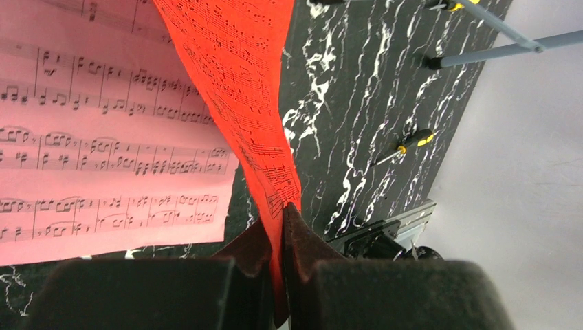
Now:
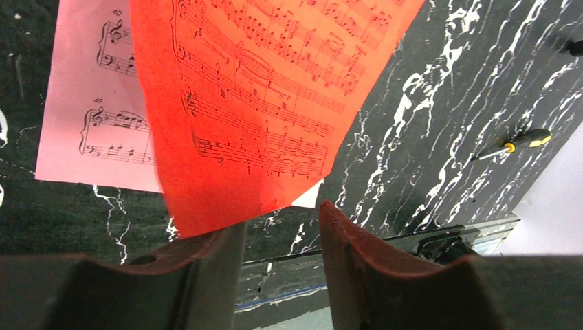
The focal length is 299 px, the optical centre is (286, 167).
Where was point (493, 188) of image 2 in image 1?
[400, 183]
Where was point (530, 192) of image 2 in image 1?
[439, 179]
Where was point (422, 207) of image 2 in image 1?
[336, 214]
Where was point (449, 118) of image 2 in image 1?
[337, 137]
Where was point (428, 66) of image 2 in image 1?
[301, 102]
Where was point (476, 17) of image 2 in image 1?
[333, 57]
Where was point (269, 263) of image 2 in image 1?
hidden
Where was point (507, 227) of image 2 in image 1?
[426, 212]
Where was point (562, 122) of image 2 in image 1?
[445, 119]
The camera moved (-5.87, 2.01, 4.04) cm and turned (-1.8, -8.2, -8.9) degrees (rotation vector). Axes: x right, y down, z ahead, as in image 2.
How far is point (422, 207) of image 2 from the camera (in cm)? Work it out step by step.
Same point in image 1: (336, 214)
Lens distortion: small
With the camera's turn undone = (336, 214) rotated by (1.8, 8.2, 8.9) degrees = (373, 217)
Parallax in x = 373 - 422 = -49 px
Pixels from centre = 373 - 286 = 87 px
Depth = (focal length * move right - pixels from centre * move ahead) / parallax = (299 * (-5.87) - 87 * 4.04) / (-49) = (-1755.13 - 351.48) / (-49) = -2106.61 / (-49) = 43.0 cm
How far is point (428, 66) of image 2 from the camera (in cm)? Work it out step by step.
Same point in image 1: (301, 102)
Lens distortion: small
With the camera's turn undone = (301, 102) rotated by (1.8, 8.2, 8.9) degrees = (356, 97)
Parallax in x = 356 - 428 = -72 px
Pixels from centre = 356 - 286 = 70 px
Depth = (focal length * move right - pixels from centre * move ahead) / parallax = (299 * (-5.87) - 70 * 4.04) / (-72) = (-1755.13 - 282.8) / (-72) = -2037.93 / (-72) = 28.3 cm
